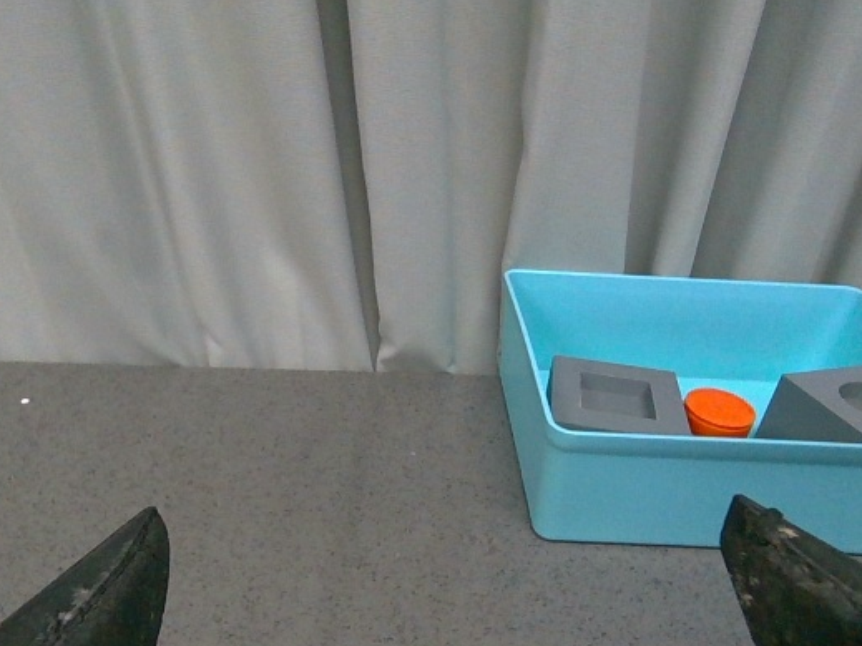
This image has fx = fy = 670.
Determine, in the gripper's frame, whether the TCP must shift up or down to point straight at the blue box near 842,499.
down
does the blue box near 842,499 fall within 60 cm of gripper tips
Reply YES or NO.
YES
